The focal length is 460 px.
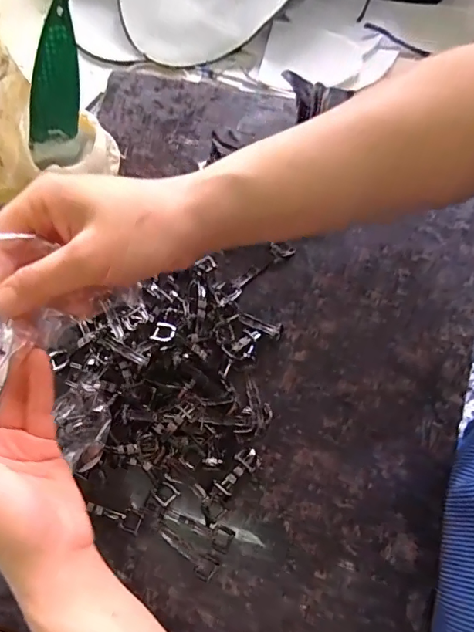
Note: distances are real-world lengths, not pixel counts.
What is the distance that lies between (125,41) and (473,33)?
13.58 inches

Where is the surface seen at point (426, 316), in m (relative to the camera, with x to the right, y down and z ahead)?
(0.146, 0.007, 0.399)

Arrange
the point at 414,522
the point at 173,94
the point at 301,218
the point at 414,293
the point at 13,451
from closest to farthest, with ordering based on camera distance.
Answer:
the point at 13,451
the point at 301,218
the point at 414,522
the point at 414,293
the point at 173,94

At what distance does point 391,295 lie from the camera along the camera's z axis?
40.4cm

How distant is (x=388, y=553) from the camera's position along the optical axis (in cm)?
32.8

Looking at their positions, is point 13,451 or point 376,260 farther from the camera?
point 376,260

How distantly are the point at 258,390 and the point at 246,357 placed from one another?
0.03 metres

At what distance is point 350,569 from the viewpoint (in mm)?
322

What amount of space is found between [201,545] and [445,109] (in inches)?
12.17

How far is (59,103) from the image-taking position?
39.1cm

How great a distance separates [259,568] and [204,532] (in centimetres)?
4.8

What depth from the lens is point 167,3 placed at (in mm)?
507

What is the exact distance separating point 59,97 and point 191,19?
18.7 cm

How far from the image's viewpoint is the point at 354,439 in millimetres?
359

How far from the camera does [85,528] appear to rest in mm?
241

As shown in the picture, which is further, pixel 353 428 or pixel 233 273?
pixel 233 273

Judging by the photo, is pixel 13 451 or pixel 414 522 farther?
pixel 414 522

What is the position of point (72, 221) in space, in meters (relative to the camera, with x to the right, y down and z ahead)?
(-0.089, -0.048, 0.252)

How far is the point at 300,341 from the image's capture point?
0.39 meters

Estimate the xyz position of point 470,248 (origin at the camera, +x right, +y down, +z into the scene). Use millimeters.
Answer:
(182, -45, 421)

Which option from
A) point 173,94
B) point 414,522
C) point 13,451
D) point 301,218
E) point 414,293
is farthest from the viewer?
point 173,94

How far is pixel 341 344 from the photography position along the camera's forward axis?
1.270 ft

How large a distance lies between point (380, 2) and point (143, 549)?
549 mm
